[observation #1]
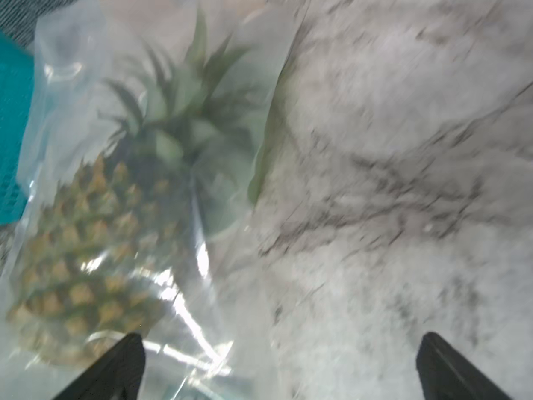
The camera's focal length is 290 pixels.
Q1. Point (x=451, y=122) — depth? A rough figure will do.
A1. 0.16 meters

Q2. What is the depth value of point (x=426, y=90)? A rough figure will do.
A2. 0.17 meters

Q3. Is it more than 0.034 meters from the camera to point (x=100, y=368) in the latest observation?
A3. yes

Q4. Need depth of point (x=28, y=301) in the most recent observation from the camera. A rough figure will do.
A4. 0.18 meters

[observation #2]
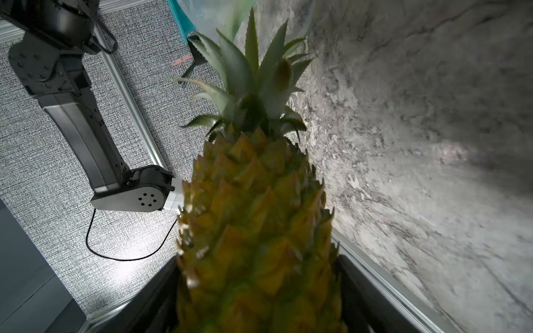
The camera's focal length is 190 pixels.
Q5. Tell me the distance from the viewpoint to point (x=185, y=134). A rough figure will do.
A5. 0.80 meters

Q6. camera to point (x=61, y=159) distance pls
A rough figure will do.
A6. 0.71 meters

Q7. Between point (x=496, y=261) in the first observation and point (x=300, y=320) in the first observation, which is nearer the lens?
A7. point (x=496, y=261) in the first observation

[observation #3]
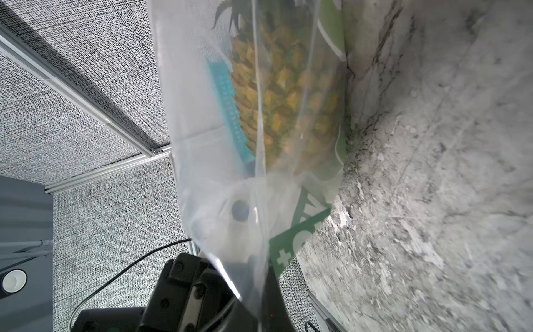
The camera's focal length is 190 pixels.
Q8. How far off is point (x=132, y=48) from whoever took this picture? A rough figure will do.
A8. 0.49 meters

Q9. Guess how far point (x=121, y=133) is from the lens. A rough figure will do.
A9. 0.67 meters

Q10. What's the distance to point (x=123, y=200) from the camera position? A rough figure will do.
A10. 0.84 meters

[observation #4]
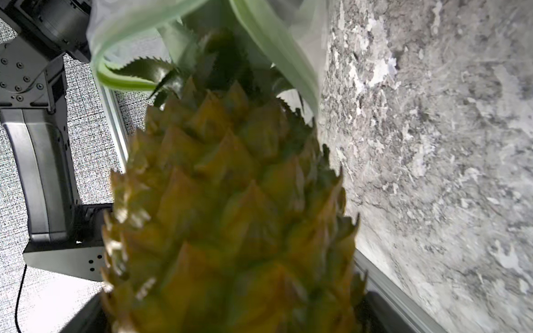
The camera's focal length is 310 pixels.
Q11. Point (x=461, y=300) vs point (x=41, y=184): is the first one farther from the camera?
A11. no

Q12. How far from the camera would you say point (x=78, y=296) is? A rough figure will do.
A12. 0.83 meters

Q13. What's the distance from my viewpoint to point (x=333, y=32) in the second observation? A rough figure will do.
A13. 0.15 meters

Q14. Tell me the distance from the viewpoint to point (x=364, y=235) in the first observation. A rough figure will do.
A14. 0.18 meters

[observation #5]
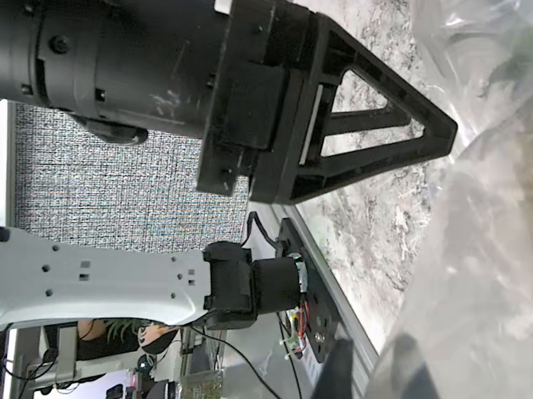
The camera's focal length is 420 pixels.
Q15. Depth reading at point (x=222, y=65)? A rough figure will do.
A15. 0.15 meters

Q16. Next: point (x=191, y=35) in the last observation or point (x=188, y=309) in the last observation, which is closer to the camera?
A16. point (x=191, y=35) in the last observation

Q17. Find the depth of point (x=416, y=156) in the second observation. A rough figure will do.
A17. 0.12 meters

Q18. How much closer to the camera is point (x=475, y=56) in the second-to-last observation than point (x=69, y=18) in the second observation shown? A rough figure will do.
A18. 0.07 meters

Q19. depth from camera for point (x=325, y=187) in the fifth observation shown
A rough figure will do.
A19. 0.17 meters

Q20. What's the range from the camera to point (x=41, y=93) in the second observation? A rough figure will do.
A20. 0.27 meters

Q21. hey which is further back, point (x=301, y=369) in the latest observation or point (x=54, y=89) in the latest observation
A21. point (x=301, y=369) in the latest observation

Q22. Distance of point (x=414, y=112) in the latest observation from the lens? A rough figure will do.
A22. 0.16 meters

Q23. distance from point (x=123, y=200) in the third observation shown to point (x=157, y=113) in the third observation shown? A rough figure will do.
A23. 0.42 meters

